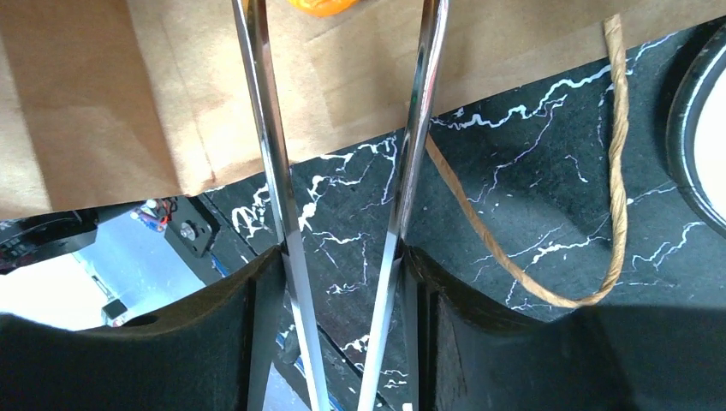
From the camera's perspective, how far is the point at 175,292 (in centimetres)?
48.7

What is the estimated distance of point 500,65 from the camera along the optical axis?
0.465ft

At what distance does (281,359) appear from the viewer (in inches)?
14.91

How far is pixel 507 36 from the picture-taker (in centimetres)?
13.5

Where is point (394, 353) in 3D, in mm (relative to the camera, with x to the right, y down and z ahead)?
(22, 104, 267)

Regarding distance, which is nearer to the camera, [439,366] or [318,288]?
[439,366]

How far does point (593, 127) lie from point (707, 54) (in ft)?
0.12

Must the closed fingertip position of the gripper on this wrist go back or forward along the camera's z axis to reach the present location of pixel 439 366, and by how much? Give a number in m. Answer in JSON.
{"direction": "back", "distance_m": 0.066}

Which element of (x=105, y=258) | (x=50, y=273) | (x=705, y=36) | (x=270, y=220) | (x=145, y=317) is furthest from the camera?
(x=50, y=273)

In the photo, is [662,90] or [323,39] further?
[323,39]

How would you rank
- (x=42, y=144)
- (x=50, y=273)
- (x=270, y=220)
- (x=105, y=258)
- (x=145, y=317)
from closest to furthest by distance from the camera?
1. (x=145, y=317)
2. (x=42, y=144)
3. (x=270, y=220)
4. (x=105, y=258)
5. (x=50, y=273)

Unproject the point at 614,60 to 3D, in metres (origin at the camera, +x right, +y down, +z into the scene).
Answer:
(0.083, -0.049, 0.122)

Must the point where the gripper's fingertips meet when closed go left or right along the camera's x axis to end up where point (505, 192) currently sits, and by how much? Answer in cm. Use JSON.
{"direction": "right", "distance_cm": 7.2}

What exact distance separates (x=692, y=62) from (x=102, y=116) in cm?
23.4

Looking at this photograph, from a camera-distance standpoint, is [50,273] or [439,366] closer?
[439,366]

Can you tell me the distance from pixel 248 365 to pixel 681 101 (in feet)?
0.46

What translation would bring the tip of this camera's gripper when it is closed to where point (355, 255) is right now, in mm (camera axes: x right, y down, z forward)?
(3, 13, 95)

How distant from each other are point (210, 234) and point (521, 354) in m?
0.33

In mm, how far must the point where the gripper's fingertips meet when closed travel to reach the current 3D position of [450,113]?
78

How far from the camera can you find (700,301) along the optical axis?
0.466ft

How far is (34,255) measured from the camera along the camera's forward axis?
0.27 m

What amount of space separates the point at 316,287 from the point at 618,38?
0.24 meters

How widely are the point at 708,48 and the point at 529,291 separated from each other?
4.61 inches

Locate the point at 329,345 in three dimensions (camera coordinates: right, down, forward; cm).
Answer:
(-3.0, 11.8, 32.2)

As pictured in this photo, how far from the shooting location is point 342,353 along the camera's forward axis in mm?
316

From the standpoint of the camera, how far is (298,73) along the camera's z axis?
190 millimetres

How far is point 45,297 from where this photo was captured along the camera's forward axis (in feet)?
2.31
